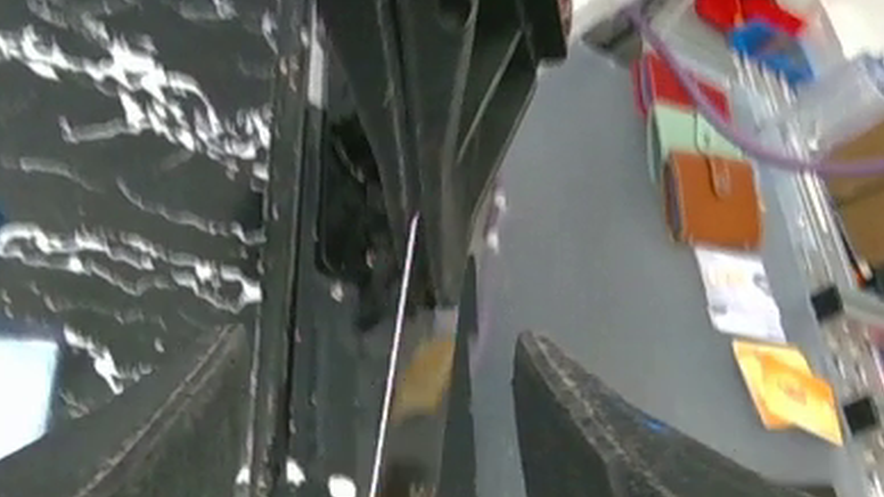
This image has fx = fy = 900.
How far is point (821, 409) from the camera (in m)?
0.73
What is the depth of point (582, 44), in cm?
82.4
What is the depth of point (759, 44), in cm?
275.1
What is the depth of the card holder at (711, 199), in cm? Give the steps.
Real size: about 7.8 cm
Opposite edges: (713, 156), (713, 245)
Size in the image = 245 - 156 = 89 px
Distance = focal length * real size / size in the image = 900 * 7.8 / 89 = 78.9 cm
